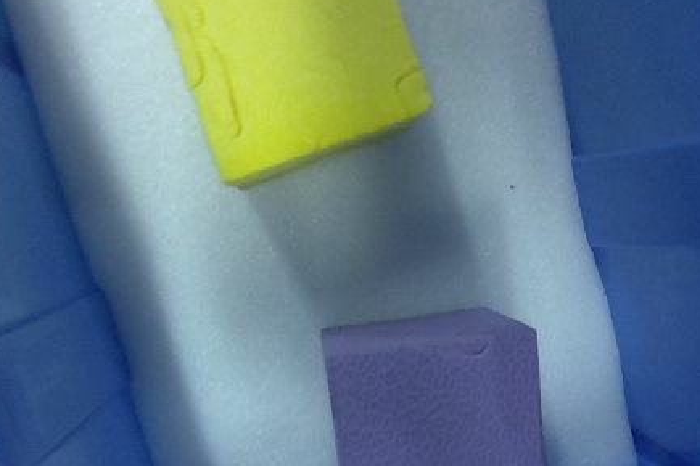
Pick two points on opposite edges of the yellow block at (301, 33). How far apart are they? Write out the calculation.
Physical size ≈ 5.7 cm
Edges: (184, 73), (398, 1)
Apparent size = sqrt((398 - 184)^2 + (73 - 1)^2) = 226 px
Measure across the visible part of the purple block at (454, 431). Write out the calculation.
Physical size ≈ 5.7 cm
Edges: (337, 447), (542, 420)
Apparent size = sqrt((542 - 337)^2 + (447 - 420)^2) = 207 px
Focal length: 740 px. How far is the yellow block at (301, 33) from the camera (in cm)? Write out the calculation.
Distance = focal length * physical size / apparent size = 740 * 5.7 / 226 = 18.7 cm
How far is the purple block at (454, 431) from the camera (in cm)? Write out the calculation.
Distance = focal length * physical size / apparent size = 740 * 5.7 / 207 = 20.4 cm
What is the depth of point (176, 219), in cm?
24.8
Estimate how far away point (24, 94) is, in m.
0.232
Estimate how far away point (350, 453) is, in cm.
20.6
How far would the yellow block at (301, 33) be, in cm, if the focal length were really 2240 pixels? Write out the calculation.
Distance = focal length * physical size / apparent size = 2240 * 5.7 / 226 = 56.5 cm
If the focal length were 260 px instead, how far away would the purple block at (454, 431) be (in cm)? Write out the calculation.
Distance = focal length * physical size / apparent size = 260 * 5.7 / 207 = 7.2 cm
